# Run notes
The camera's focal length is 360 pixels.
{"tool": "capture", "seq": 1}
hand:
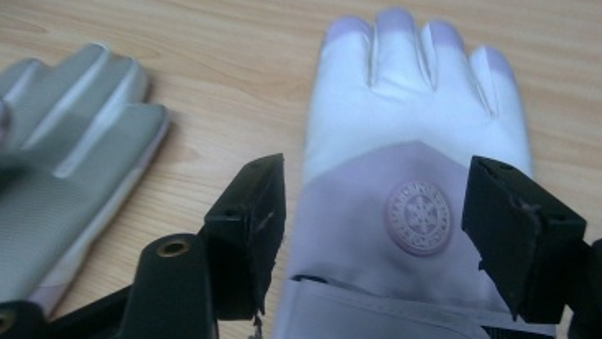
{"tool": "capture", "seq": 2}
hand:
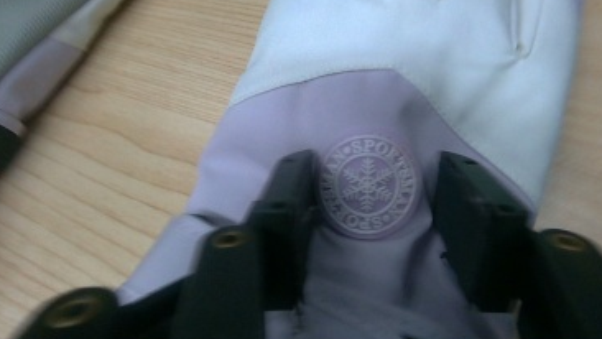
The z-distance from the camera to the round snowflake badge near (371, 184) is 9.4 cm.
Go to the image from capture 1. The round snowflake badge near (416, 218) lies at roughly 14.2 cm from the camera.
